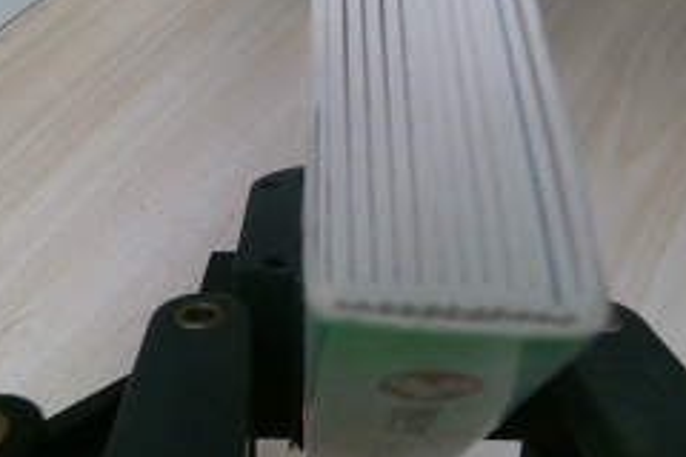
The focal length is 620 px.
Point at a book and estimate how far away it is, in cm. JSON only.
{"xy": [453, 272], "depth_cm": 4.6}
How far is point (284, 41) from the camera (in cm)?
22.6
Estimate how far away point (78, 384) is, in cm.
15.7
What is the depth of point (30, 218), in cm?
18.3
